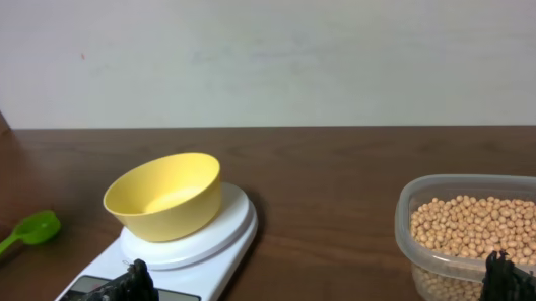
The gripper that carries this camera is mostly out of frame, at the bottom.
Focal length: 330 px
Along the approach direction, how far must the gripper still advance to reach the scale at (210,241)?
Approximately 7.5 inches.
How far ahead of your fingertips is the bowl at (164,196), counting only the way the gripper faces?
The bowl at (164,196): 10.5 inches.
hmm, the scale at (210,241)... left of my hand or right?
Looks like left.
what sideways move puts the gripper in line with the bowl at (164,196)?
For the bowl at (164,196): 6.9 inches to the left.
